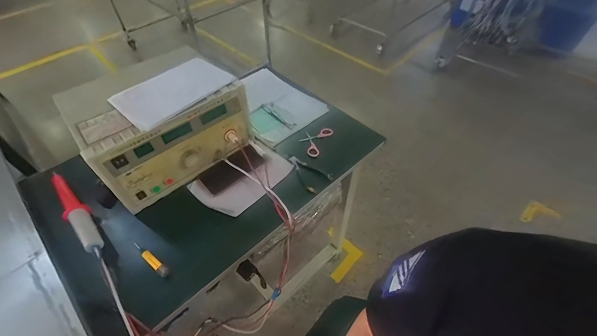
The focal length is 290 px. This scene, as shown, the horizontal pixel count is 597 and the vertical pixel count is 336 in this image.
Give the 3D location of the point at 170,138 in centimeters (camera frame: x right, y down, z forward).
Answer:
(-25.6, -5.9, 57.0)

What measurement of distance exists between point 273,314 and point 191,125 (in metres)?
0.936

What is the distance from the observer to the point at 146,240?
722mm

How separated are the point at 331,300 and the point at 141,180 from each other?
1.000 metres

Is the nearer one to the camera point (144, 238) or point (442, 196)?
point (144, 238)

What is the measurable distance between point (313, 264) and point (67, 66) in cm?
238.1

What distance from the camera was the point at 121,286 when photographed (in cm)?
67.2

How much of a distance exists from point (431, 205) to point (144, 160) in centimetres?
167.0

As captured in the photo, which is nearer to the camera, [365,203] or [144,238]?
[144,238]

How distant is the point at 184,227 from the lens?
0.741 meters

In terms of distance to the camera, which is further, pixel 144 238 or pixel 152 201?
pixel 144 238

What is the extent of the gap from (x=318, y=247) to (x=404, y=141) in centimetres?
74.5

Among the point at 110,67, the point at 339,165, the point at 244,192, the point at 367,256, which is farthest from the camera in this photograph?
the point at 110,67

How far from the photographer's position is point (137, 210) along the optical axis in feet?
1.999

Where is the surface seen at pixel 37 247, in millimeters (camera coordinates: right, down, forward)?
(-477, 145, 523)

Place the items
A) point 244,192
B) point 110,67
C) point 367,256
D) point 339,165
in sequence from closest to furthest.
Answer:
point 244,192 < point 339,165 < point 367,256 < point 110,67

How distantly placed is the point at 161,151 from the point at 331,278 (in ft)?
3.266

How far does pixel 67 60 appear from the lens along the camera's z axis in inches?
85.15

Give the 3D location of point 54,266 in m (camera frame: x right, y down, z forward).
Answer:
(-0.434, 0.174, 0.508)

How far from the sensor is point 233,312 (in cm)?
121.7

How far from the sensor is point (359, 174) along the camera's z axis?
183.4cm

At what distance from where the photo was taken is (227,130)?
66.4 cm

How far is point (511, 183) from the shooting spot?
145.4 centimetres
